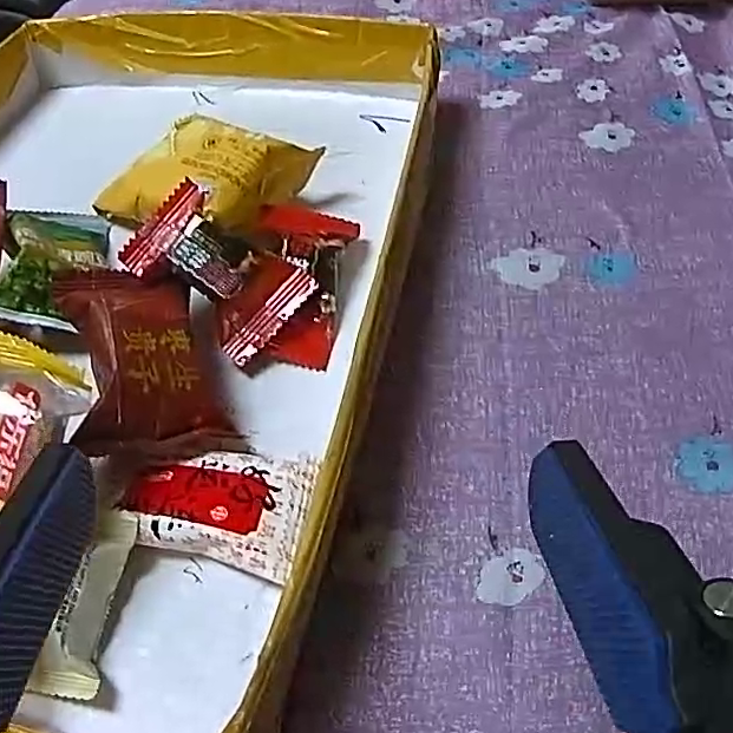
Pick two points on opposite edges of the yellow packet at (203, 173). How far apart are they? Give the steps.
Physical size ~ 7.4 cm
Endpoints: (125, 168), (309, 180)
Size in the image = sqrt((309 - 125)**2 + (180 - 168)**2) = 184 px
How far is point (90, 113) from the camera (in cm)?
35.9
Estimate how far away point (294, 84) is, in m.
0.351
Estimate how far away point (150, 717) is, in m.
0.155
